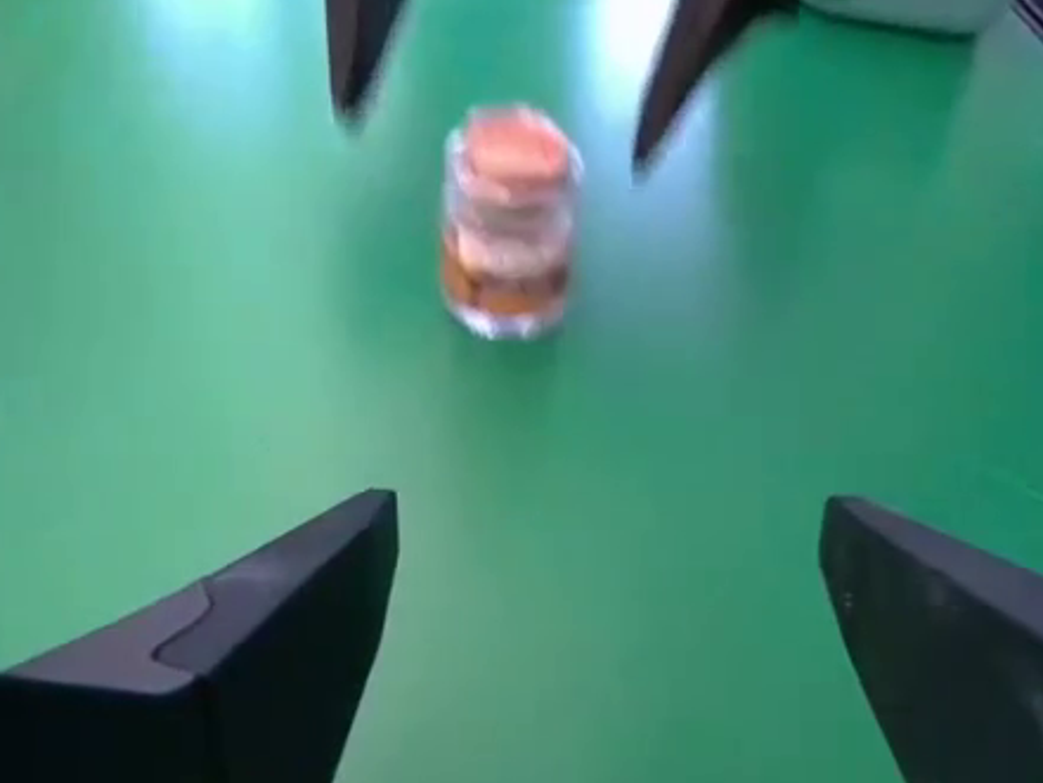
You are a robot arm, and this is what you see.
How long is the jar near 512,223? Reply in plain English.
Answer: The length of the jar near 512,223 is about 66 millimetres.
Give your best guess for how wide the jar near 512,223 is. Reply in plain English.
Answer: The physical width of the jar near 512,223 comes out to 36 millimetres.
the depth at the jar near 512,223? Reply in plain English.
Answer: The camera is separated from the jar near 512,223 by 204 millimetres.
